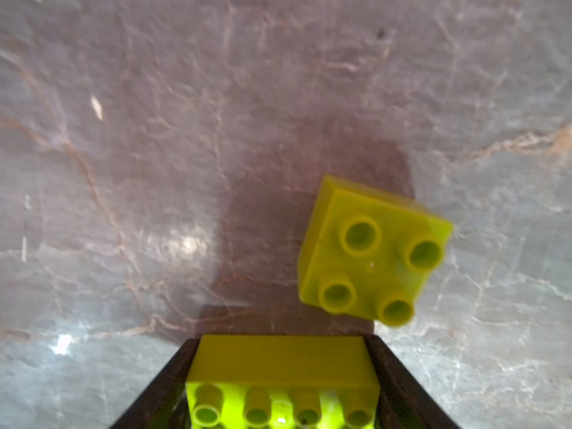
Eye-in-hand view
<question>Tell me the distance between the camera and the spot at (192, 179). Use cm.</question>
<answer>The range from the camera to the spot at (192, 179) is 7.6 cm.</answer>
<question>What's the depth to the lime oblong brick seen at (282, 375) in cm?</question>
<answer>The photo places the lime oblong brick seen at (282, 375) at a depth of 7.9 cm.</answer>
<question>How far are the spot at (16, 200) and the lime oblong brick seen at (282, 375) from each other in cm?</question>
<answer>Measured point to point, the spot at (16, 200) and the lime oblong brick seen at (282, 375) are 10.4 cm apart.</answer>
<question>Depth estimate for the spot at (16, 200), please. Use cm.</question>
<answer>Seen from the camera, the spot at (16, 200) lies at a depth of 7.8 cm.</answer>
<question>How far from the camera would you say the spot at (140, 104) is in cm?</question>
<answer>The camera sees the spot at (140, 104) at a depth of 6.9 cm.</answer>
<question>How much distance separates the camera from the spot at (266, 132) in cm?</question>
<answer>The range from the camera to the spot at (266, 132) is 7.2 cm.</answer>
